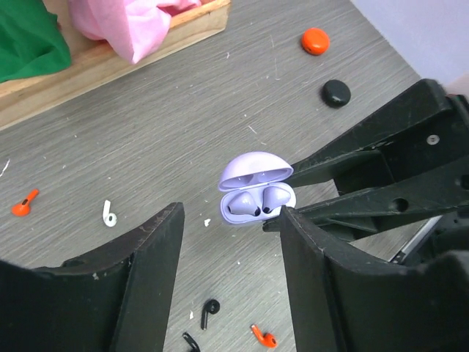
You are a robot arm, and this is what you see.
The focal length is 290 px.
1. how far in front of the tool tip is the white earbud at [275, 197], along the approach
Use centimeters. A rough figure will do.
2 cm
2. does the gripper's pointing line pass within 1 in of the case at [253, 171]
yes
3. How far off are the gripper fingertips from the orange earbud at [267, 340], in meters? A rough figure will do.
0.24 m
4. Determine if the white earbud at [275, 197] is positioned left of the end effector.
no
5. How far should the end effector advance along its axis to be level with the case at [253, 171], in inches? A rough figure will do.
1 in
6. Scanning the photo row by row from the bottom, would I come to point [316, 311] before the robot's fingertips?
yes
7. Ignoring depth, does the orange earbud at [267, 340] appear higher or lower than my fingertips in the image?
lower
